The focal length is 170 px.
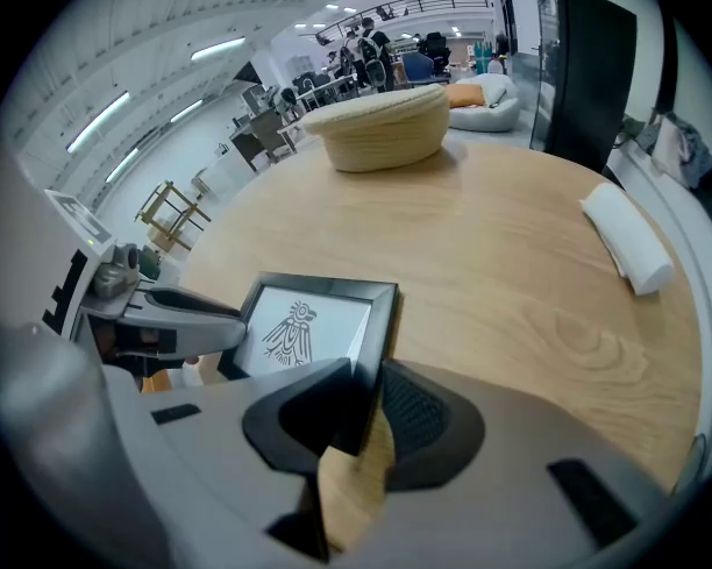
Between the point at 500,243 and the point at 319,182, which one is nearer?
the point at 500,243

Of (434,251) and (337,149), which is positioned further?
(337,149)

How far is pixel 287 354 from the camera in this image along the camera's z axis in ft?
0.429

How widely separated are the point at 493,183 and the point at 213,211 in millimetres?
3936

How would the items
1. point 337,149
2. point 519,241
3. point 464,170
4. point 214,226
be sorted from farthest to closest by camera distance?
point 214,226 → point 337,149 → point 464,170 → point 519,241

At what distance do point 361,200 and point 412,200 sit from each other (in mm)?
65

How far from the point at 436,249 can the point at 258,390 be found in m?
0.152

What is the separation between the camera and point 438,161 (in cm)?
19.7

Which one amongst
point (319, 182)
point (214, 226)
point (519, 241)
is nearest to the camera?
point (519, 241)

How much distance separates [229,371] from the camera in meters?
0.146

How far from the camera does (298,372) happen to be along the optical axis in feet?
0.282

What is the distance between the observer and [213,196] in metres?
3.489

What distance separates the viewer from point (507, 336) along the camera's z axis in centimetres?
8.9

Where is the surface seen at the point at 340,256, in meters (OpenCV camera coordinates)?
(-0.016, -0.028, 0.172)

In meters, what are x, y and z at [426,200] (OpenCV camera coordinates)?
(0.075, -0.090, 0.168)

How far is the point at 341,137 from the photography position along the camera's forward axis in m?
0.186

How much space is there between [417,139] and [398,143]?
0.083 feet

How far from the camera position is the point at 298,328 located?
0.135 meters

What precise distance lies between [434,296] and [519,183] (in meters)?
0.180

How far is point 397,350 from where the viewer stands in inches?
4.45

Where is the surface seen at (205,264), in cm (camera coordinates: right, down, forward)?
(-31.2, -3.7, 30.2)

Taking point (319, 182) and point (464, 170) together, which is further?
point (319, 182)

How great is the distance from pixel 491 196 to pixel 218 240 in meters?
0.489
